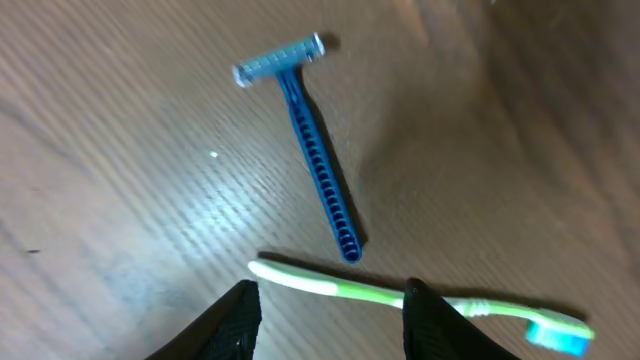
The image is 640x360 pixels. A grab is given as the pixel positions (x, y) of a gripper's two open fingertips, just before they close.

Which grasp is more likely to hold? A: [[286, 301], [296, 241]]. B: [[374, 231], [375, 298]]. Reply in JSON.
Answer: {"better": "A", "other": "blocked"}

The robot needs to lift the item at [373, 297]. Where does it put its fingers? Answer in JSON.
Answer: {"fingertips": [[299, 307], [324, 244]]}

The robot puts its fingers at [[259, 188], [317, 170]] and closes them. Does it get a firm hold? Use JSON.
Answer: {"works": false, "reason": "finger_hits_object"}

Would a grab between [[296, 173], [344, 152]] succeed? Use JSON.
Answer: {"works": true}

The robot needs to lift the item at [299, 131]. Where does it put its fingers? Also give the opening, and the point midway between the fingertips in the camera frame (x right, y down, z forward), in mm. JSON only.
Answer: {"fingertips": [[288, 171], [347, 143]], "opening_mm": 35, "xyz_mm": [-2, -12, 173]}

